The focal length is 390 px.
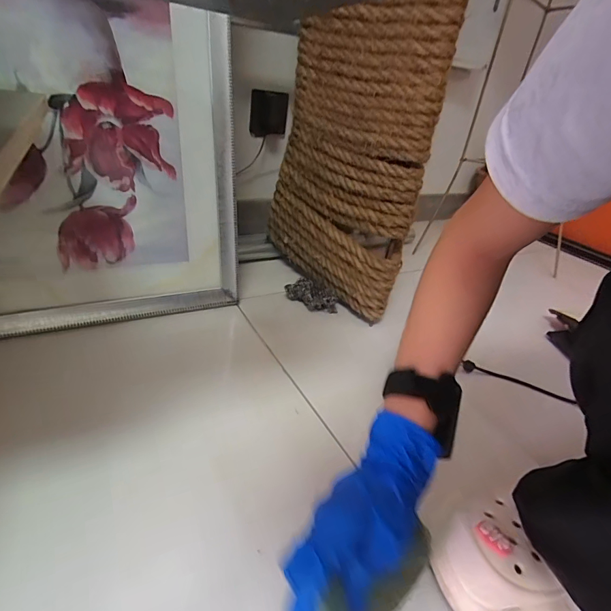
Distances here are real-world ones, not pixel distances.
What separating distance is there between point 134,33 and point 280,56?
33.9 cm

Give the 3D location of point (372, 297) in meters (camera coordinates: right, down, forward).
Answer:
(0.115, -0.014, 0.665)

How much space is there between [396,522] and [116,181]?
21.72 inches

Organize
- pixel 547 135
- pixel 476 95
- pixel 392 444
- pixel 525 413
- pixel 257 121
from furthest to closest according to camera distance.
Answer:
1. pixel 476 95
2. pixel 257 121
3. pixel 525 413
4. pixel 392 444
5. pixel 547 135

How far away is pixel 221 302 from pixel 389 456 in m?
0.445

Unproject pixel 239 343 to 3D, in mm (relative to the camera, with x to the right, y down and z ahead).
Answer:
(-105, 61, 620)

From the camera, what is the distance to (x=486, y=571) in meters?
0.316

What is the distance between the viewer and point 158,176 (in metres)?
0.583

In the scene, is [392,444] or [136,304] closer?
[392,444]

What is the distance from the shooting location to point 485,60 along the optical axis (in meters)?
1.024

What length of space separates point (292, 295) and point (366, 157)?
0.881ft

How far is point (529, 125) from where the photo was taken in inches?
8.02

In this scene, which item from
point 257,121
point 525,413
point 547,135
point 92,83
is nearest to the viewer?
point 547,135

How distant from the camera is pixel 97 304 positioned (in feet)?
1.949

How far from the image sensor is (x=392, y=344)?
61.6cm

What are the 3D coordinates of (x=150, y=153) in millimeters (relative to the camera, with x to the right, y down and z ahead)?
(-227, -223, 571)

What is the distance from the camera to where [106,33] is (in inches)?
20.92

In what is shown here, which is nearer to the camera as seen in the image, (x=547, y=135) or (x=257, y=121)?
(x=547, y=135)

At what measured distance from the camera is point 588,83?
0.569 feet

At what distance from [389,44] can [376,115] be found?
91mm

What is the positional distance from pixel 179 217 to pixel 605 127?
0.546m

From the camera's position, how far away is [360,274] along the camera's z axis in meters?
0.669

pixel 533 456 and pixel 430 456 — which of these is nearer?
pixel 430 456
